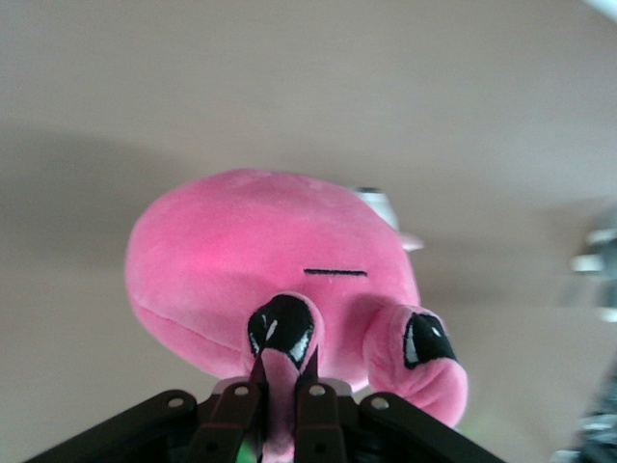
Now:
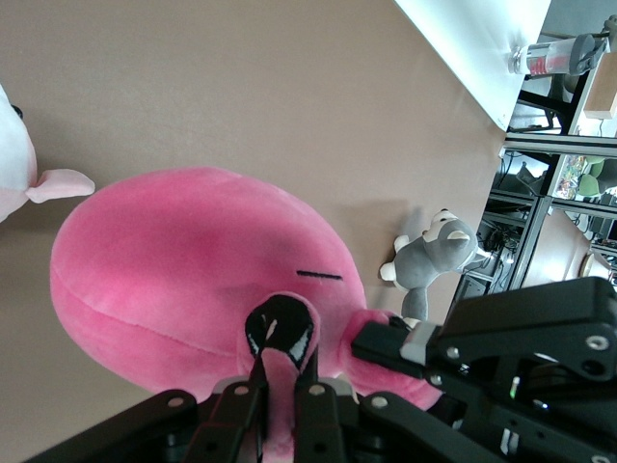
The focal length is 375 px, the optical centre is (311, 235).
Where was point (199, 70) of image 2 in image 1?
[434, 132]
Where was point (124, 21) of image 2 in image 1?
[394, 115]
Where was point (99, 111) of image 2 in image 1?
[377, 175]
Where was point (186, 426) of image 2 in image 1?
on the gripper
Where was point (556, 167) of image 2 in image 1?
out of view
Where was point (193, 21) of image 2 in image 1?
[433, 100]
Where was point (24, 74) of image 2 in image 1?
[344, 163]
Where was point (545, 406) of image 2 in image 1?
out of view
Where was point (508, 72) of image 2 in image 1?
out of view
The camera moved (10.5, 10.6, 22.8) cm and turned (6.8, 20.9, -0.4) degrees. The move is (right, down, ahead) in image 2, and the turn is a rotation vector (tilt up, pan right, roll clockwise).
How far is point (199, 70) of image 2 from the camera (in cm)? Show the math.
Match in image 1: (434, 132)
Lens distortion: small
With the camera's turn undone = (434, 132) rotated by (-6.8, -20.9, 0.4) degrees = (292, 183)
Disparity in y = 183 - 70 = 113 px
Pixels from centre = 183 - 235 = -52 px
Depth = (focal length · move down - pixels from centre · move ahead) / disparity = (375 · 10.6 - (-52) · 22.8) / 113 = (3975 - (-1185.6)) / 113 = 5160.6 / 113 = 45.7 cm
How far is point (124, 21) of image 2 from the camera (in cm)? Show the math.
Match in image 1: (394, 115)
Lens distortion: small
With the camera's turn undone = (394, 115) rotated by (-6.8, -20.9, 0.4) degrees = (256, 164)
Disparity in y = 164 - 21 = 143 px
Pixels from centre = 164 - 235 = -71 px
Depth = (focal length · move down - pixels from centre · move ahead) / disparity = (375 · 10.6 - (-71) · 22.8) / 143 = (3975 - (-1618.8)) / 143 = 5593.8 / 143 = 39.1 cm
